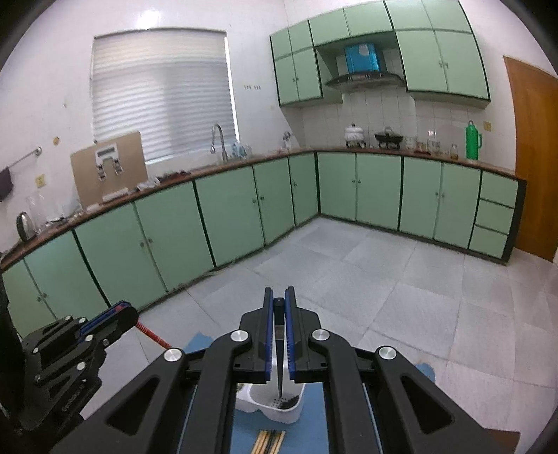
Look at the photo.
depth of the holder at [278, 410]
Options: 0.2 m | 0.1 m | 0.3 m | 0.4 m
Answer: 0.2 m
Can you estimate how far pixel [193, 114] is from the holder at [278, 410]?
Options: 3.1 m | 1.0 m | 2.1 m | 1.5 m
Answer: 2.1 m
How far is pixel [193, 114] from where the picture was taken?
Options: 4.1 m | 2.7 m | 1.7 m | 6.4 m
Answer: 1.7 m
is pixel [321, 126] nearer to camera compared to pixel [129, 231]
Options: No | Yes
Answer: No
what is distance of pixel [247, 405] to the camera
Options: 0.3 m | 0.2 m
Answer: 0.3 m
Depth of pixel [128, 353] from the viewer?
Options: 0.4 m | 0.9 m
Answer: 0.9 m
